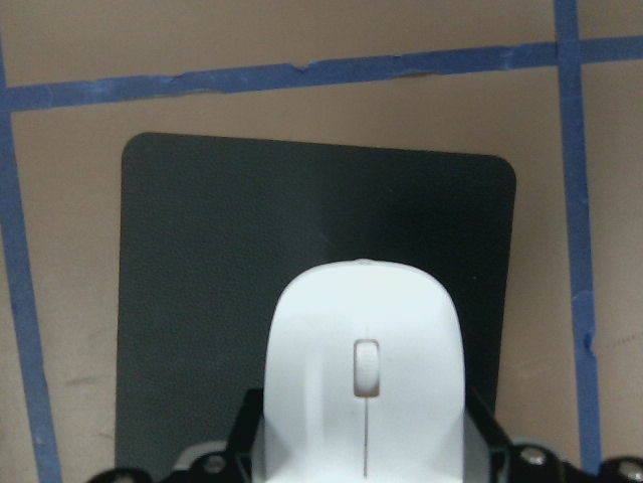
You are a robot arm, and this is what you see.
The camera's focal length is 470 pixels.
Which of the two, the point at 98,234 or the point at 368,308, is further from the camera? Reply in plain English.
The point at 98,234 is farther.

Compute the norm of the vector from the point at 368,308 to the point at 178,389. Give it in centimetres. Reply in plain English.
Straight line: 11.0 cm.

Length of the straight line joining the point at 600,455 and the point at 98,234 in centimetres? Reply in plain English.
I get 24.0 cm.

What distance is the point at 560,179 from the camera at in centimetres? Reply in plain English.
Roughly 19.9 cm from the viewpoint.

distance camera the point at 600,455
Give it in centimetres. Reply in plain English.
Close to 20.9 cm.

